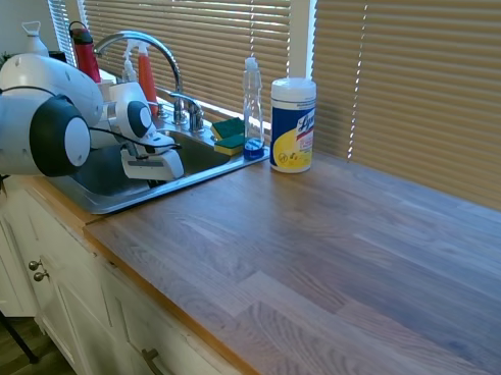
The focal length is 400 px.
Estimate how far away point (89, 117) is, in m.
0.696
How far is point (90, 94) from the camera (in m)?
0.681
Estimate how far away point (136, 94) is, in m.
0.958
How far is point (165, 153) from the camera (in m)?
1.013
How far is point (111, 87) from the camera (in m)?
0.958
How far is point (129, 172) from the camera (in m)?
1.125
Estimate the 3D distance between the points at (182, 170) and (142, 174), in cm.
13.2
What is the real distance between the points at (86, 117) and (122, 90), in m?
0.287
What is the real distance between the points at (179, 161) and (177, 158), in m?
0.010
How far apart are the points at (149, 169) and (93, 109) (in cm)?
37.9
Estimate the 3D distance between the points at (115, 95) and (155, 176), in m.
0.227
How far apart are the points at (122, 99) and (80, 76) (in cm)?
24.0
